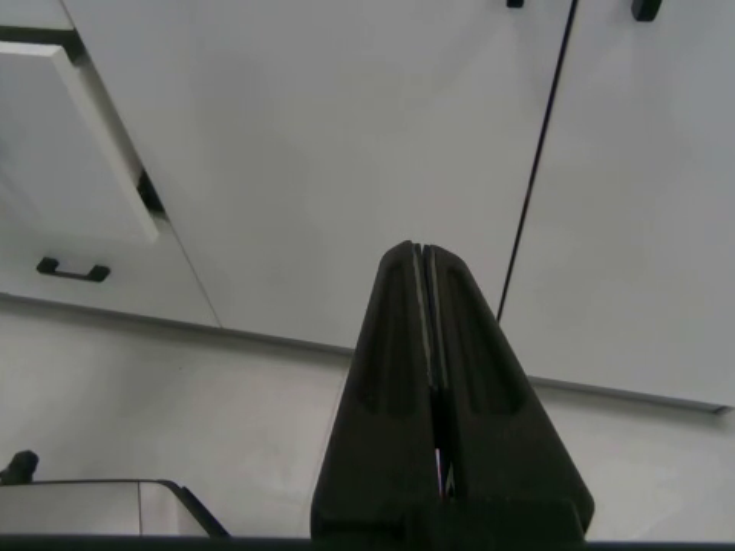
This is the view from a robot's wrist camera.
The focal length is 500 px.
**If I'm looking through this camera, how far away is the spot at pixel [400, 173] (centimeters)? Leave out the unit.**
46.4

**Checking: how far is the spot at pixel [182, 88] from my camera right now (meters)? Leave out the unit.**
0.438

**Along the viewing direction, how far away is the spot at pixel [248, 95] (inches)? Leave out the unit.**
17.0

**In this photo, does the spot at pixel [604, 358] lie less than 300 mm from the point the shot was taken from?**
no

